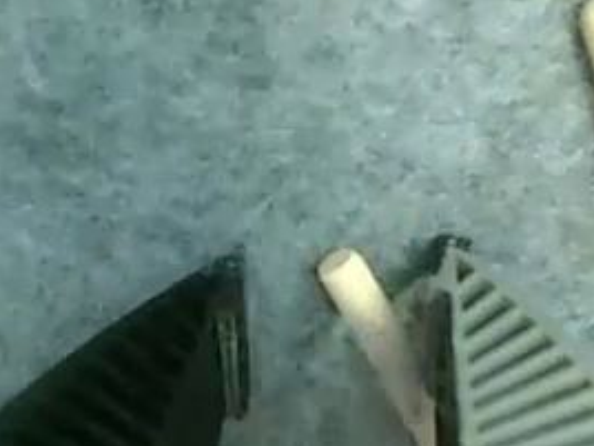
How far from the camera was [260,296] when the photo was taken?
0.408 feet

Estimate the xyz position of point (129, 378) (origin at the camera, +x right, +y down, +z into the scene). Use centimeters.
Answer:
(-1.8, 1.6, 10.8)

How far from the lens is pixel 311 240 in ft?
0.398

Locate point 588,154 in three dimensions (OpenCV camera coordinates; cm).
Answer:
(3.4, -0.8, 11.7)

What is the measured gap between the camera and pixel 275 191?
0.388 feet

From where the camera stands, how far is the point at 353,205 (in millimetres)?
119

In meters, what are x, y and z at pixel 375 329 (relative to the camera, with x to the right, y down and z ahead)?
(0.010, 0.013, 0.124)

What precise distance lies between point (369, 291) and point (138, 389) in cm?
3.1

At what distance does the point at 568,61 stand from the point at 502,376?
0.036 meters

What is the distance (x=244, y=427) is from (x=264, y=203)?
3.2cm

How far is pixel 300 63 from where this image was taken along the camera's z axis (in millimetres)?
111

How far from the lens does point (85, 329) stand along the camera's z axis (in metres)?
0.126

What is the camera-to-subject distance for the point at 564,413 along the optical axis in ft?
0.323

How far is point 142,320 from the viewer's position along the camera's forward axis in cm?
11.4

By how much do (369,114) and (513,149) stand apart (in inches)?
0.69

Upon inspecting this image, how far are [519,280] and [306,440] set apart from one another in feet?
0.115

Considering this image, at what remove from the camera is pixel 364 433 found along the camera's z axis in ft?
0.439
